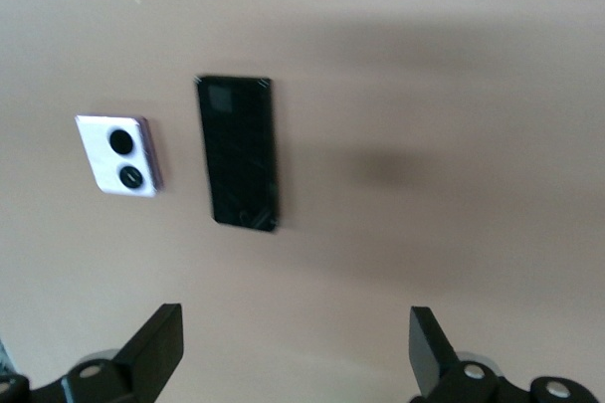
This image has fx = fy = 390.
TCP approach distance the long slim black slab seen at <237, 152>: 20.7 cm.
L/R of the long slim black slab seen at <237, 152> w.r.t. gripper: Left.
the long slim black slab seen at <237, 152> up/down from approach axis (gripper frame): Up: 5.9 cm.
